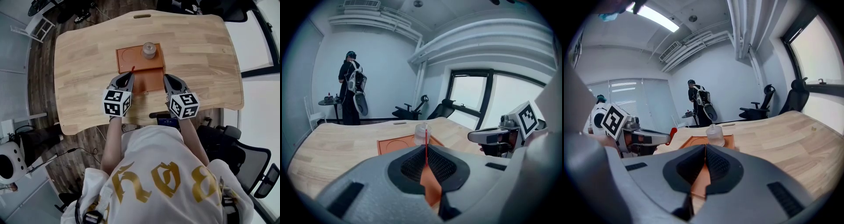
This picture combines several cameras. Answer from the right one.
> Given the jar seen at (715,135) and the point at (719,121), return the one closer to the camera.
The jar seen at (715,135).
> Given the point at (718,103) and the point at (681,98), return the one closer to the camera.
The point at (718,103).
> Given the point at (700,101) and the point at (651,60), return the one closer to the camera.
The point at (700,101).
> Can you tell how far the point at (734,84) is from the camera?
Approx. 1.79 m.
